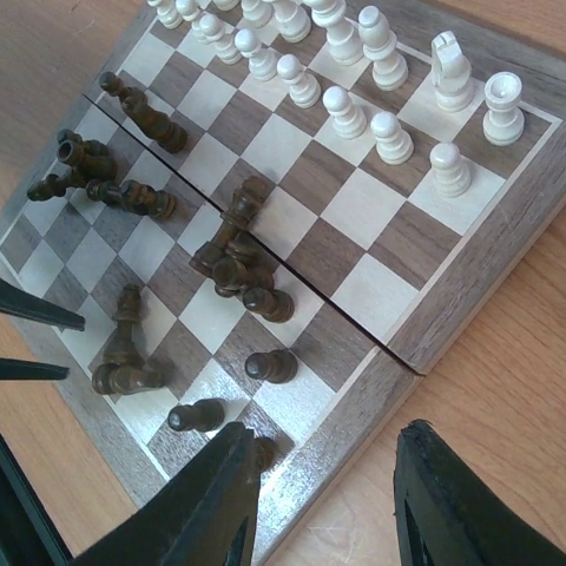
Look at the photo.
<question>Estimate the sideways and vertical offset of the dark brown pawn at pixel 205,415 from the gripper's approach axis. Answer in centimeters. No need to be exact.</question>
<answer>6 cm left, then 8 cm down</answer>
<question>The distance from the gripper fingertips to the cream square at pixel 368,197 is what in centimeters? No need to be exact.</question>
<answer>about 14 cm</answer>
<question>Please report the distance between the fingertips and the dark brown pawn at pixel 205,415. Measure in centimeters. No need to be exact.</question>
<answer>about 13 cm</answer>
